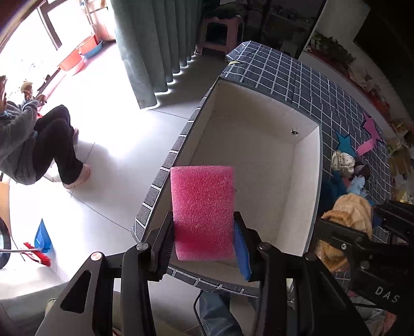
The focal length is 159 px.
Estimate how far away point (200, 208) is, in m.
0.103
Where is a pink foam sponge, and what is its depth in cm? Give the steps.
Location: (203, 211)
Endpoints: (172, 214), (233, 212)
Size in the image = √((233 − 172)² + (214 − 212)²) = 61 px
Actual size ≈ 4.1 cm
Depth = focal length × actual size / size in the image = 159 × 4.1 / 61 = 10.7 cm
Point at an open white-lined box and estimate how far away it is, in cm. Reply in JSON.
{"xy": [259, 165], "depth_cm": 28.8}
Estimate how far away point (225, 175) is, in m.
0.104
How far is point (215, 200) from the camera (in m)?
0.103
